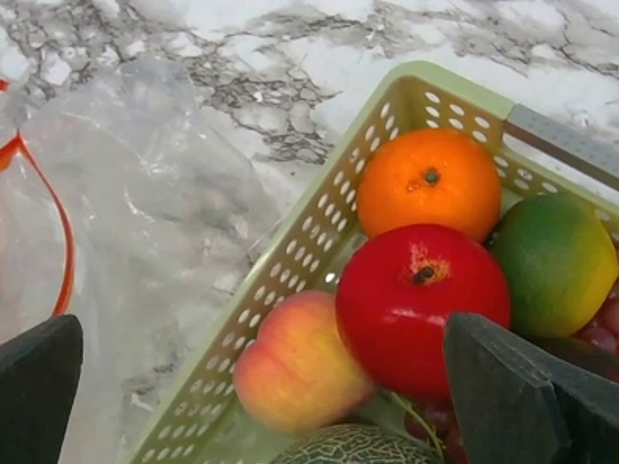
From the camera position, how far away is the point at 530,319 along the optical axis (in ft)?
0.968

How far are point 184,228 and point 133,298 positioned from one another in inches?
2.32

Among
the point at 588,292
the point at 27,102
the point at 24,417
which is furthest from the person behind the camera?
the point at 27,102

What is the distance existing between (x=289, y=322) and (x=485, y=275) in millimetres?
101

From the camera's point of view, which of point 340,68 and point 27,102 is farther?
point 27,102

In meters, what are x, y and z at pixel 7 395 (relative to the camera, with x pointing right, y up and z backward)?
(-0.053, -0.029, -0.105)

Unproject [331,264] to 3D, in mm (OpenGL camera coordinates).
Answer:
(13, -20, -387)

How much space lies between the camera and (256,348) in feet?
1.040

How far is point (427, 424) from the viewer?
1.045ft

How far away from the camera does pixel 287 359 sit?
306mm

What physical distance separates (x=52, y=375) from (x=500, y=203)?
25.9 cm

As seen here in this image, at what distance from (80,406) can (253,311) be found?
166mm

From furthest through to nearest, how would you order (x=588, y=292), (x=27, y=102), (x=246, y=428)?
(x=27, y=102) → (x=246, y=428) → (x=588, y=292)

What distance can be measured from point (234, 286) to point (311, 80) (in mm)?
149

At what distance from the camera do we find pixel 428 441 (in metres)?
0.321

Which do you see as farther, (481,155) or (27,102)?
(27,102)

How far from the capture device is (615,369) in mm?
248

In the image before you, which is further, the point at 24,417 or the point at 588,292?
the point at 588,292

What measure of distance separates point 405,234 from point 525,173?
93mm

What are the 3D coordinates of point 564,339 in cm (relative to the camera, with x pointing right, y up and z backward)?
(11.5, -4.8, -27.9)

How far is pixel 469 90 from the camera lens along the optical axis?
0.312 m

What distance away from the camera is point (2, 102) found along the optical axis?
47.6 centimetres

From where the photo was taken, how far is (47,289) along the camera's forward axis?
43.4 centimetres
